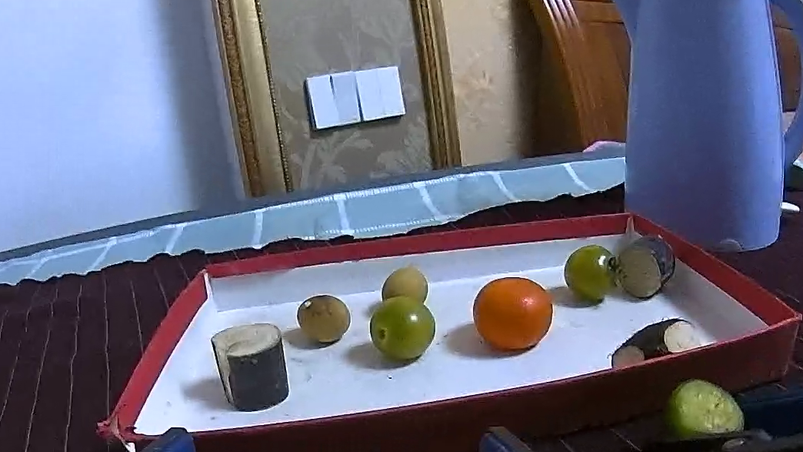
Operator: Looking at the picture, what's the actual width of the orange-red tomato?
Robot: Around 4.3 centimetres
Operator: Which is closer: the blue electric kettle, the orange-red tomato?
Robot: The orange-red tomato
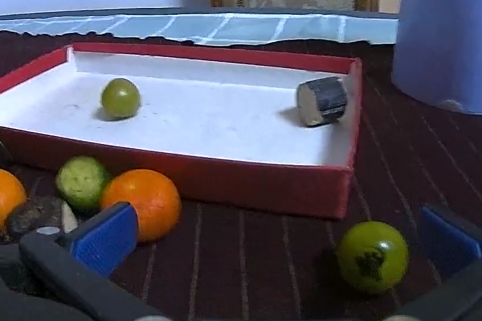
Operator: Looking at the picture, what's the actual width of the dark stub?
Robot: Around 3.9 centimetres
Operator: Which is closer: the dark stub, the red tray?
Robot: The red tray
